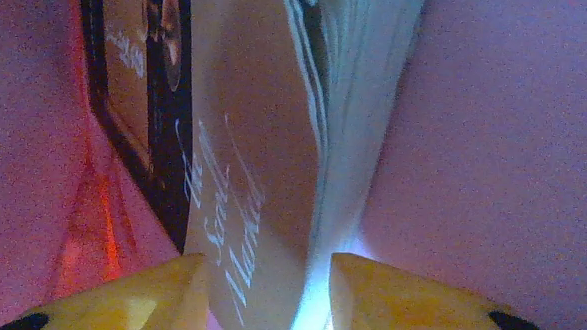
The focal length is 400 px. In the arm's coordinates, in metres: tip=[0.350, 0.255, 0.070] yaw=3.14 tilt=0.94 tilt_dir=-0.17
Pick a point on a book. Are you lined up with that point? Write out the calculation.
Book: at (247, 130)
Going straight down, the gripper lands at: (272, 271)
Error right in the picture ≈ -0.009 m
Error up in the picture ≈ 0.033 m
Picture right, in the arm's axes = (cos(yaw), sin(yaw)) = (cos(3.14), sin(3.14)) = (-1.000, 0.002)
Picture up, in the arm's axes = (-sin(yaw), cos(yaw)) = (-0.002, -1.000)
Move = error right × picture right + error up × picture up = -0.009 × (-1.000, 0.002) + 0.033 × (-0.002, -1.000) = (0.009, -0.033) m
New position = tip + move = (0.350, 0.255) + (0.009, -0.033) = (0.359, 0.222) m
Distance to move = √(0.009² + (-0.033)²) = 0.034 m
Lined up (within 0.02 m)? 0.034 ≥ 0.02, so no
